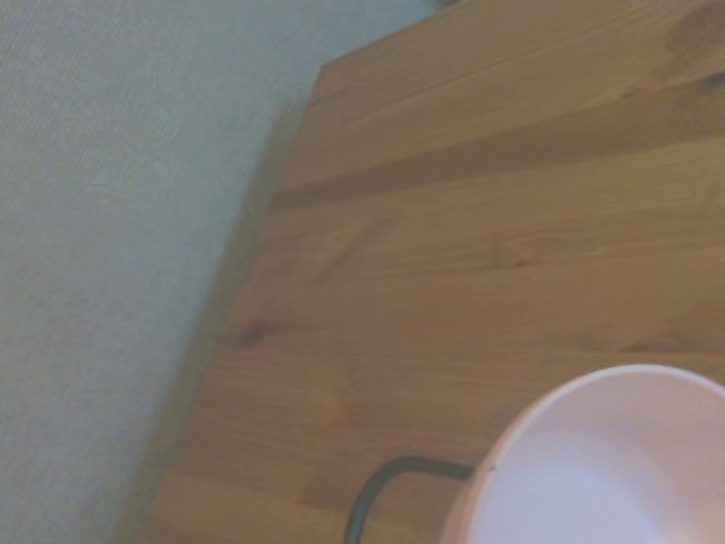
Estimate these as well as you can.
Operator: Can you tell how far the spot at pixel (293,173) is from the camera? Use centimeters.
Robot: Approximately 57.5 cm.
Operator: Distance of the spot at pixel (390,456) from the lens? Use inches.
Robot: About 14.4 in from the camera.
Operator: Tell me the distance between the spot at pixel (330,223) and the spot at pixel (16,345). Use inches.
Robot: I'd say 9.9 in.
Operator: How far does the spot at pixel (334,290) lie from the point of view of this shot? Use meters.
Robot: Its depth is about 0.465 m.
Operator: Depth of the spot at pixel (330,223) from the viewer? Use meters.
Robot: Close to 0.504 m.
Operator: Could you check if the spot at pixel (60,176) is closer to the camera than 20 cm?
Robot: No.
